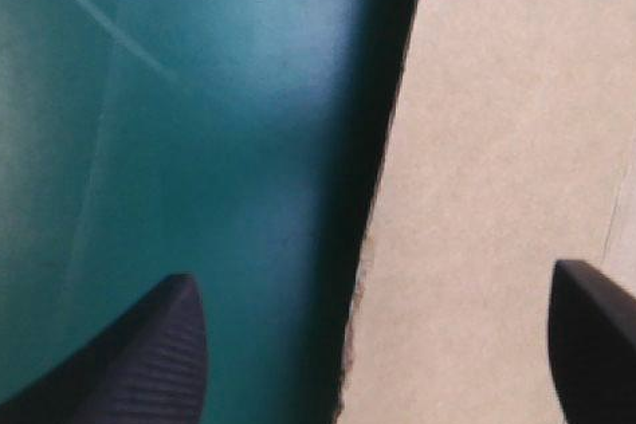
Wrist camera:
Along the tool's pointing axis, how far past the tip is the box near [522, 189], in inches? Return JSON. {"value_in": 3.5}
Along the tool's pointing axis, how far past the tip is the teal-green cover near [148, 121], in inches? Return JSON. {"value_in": 2.9}
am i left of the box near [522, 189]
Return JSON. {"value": true}
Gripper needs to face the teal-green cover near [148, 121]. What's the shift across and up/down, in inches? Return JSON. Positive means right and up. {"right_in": -2.4, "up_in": 0.5}
